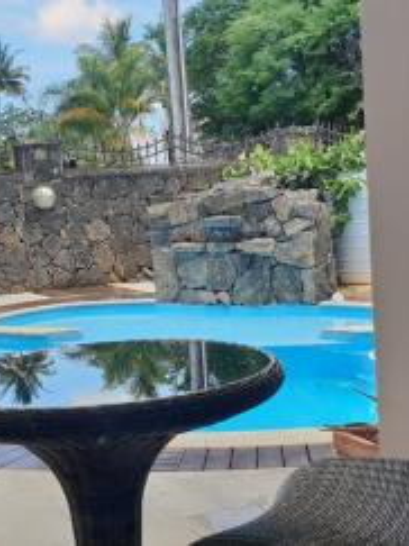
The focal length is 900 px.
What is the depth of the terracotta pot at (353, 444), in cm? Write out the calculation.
Edge pixels: (332, 445), (378, 442)
Actual span ≈ 15.6 cm
Span in the image = √((378 − 332)² + (445 − 442)²) = 46 px
Depth = focal length × actual span ÷ span in the image = 900 × 15.6 ÷ 46 = 305.2 cm
